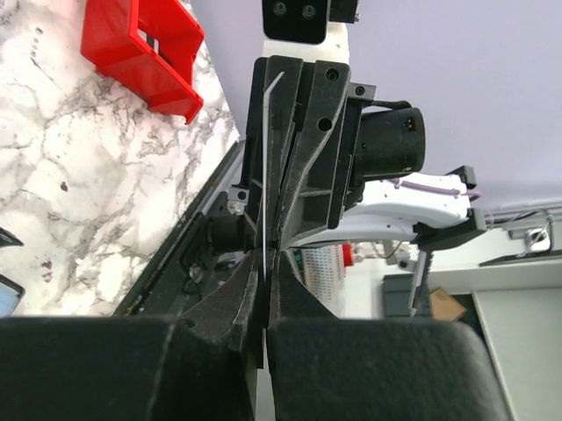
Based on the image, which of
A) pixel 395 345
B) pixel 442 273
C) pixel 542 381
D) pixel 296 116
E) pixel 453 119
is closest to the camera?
pixel 395 345

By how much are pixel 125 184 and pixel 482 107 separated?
0.673 m

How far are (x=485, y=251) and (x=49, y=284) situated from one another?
316.9 cm

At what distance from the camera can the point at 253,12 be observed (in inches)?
25.47

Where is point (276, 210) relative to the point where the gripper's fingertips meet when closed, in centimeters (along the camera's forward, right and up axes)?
(0.9, 0.3, 2.1)

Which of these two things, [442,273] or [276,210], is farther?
[442,273]

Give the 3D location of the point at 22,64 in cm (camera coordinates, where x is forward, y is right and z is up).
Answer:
(31.8, -24.5, 14.1)

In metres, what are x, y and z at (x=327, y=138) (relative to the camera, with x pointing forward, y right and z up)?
(0.190, 0.024, 0.042)

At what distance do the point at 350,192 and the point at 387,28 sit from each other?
423 millimetres

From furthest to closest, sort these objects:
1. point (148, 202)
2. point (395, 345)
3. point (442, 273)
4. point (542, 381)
point (442, 273) > point (542, 381) > point (148, 202) > point (395, 345)

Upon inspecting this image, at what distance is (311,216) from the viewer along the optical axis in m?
0.218

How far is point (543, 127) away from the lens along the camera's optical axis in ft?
2.264

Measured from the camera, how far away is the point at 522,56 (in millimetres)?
614

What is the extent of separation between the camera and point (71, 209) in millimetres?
349

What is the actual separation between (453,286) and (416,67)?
2.795 meters

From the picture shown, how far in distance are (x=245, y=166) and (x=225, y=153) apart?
1.571 ft

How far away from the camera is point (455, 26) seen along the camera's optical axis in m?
0.599

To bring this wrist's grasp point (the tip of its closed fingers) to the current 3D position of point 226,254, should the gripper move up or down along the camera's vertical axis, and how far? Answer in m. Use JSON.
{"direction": "down", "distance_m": 0.055}

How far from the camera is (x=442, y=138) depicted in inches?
29.00

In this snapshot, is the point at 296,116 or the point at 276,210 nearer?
the point at 276,210

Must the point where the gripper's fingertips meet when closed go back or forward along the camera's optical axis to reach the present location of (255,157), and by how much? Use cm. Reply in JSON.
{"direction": "forward", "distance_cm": 7.0}

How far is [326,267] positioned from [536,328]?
240.9 centimetres

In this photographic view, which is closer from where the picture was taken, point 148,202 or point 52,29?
point 52,29

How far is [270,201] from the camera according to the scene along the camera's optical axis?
0.527 feet

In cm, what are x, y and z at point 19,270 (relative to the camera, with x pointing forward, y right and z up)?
(29.4, -22.8, -4.8)

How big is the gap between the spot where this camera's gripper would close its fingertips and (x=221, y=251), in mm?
447

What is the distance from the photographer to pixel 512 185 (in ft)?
2.572
